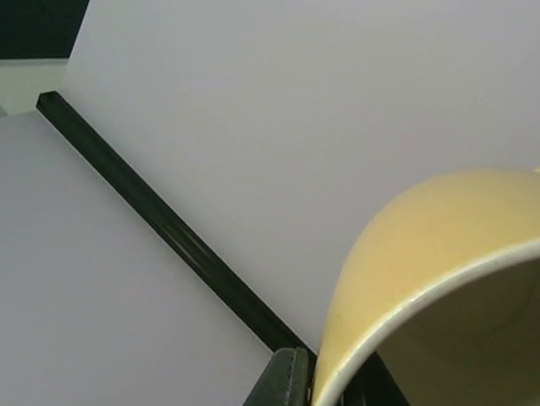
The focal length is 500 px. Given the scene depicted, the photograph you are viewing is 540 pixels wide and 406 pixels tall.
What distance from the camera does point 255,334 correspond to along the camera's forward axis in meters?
0.725

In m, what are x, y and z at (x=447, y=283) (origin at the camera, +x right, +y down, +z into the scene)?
(0.024, 0.011, 0.067)

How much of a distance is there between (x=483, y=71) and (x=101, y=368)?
520 mm

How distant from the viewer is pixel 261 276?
0.710 meters

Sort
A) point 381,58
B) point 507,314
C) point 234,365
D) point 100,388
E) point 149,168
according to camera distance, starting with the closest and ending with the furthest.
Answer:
point 507,314, point 381,58, point 100,388, point 234,365, point 149,168

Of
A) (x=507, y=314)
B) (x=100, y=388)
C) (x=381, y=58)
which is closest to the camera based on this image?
(x=507, y=314)

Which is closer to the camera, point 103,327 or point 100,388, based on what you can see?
point 100,388

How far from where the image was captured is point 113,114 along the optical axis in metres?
0.748

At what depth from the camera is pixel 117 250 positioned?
2.294 ft

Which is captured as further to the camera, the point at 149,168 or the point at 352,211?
the point at 149,168

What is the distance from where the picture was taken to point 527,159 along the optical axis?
0.479 m

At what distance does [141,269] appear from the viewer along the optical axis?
698mm

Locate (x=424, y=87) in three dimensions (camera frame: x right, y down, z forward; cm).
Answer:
(16.0, -12.0, 50.7)

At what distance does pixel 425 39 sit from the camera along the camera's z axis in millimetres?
489

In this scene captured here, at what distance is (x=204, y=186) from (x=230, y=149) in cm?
7.7

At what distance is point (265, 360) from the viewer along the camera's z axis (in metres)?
0.705

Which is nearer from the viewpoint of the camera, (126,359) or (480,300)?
(480,300)

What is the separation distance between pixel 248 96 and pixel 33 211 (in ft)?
1.041

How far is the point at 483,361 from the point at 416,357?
0.020m

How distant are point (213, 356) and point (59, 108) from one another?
43.0 cm

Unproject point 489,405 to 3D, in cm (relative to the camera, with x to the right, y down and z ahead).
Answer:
(6.0, 5.6, 13.3)

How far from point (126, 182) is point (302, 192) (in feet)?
0.908

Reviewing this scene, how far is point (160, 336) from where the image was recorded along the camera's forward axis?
64.8cm
